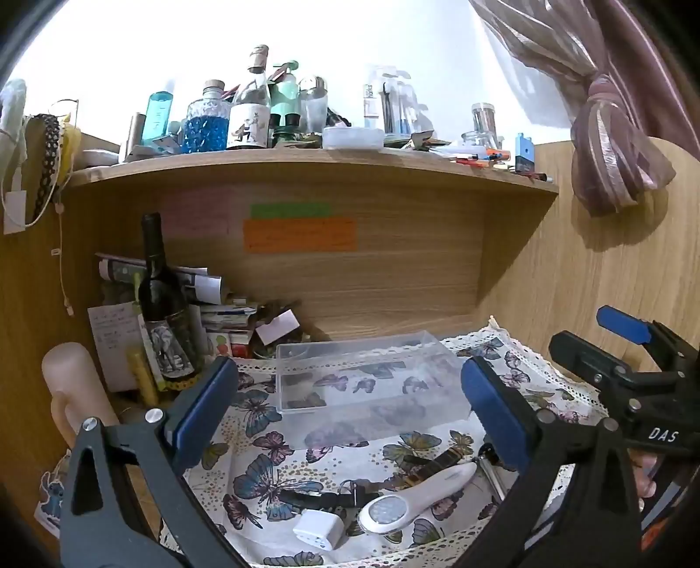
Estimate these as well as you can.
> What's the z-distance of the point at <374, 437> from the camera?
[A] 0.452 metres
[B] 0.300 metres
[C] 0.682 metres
[B]
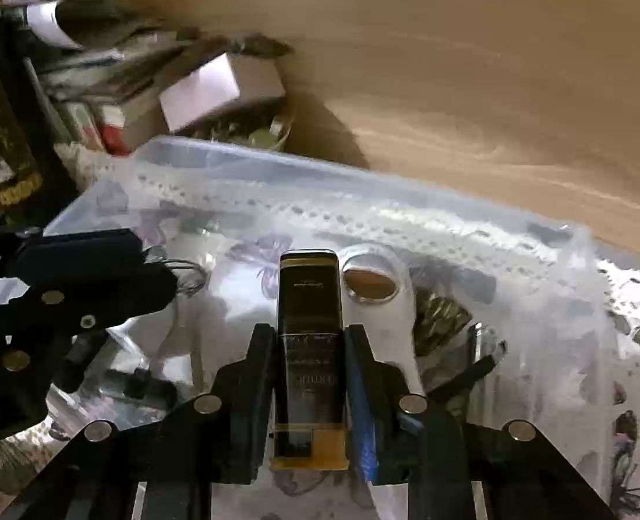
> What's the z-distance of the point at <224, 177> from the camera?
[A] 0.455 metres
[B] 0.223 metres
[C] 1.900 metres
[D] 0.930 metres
[B]
